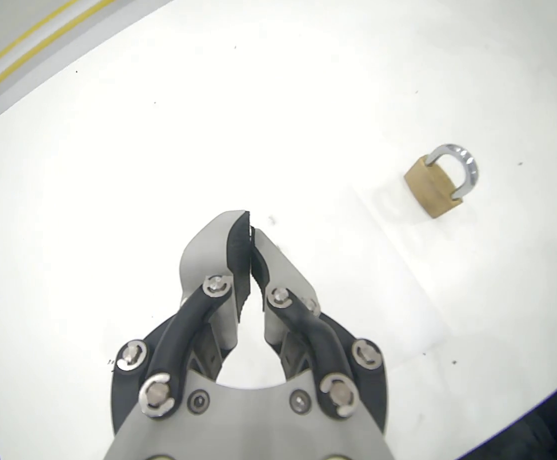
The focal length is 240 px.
**Tell me if the padlock at column 437, row 182 is farther away than the spot at column 172, row 69.**
no

**what is distance of the spot at column 102, row 116 to the camera**
Roughly 27.3 centimetres.

**Estimate the distance from the camera to the spot at column 137, row 299.**
Approximately 20.5 centimetres.

**what is distance of the spot at column 23, row 220 to the camera**
Around 24.3 centimetres.

**Checking: how far is the spot at column 425, row 18 from my camera right now?**
Its depth is about 26.7 centimetres.

**What's the camera's distance to the spot at column 308, row 136?**
23.6 centimetres, roughly.

**What's the depth to the spot at column 487, row 365?**
The depth is 17.5 centimetres.

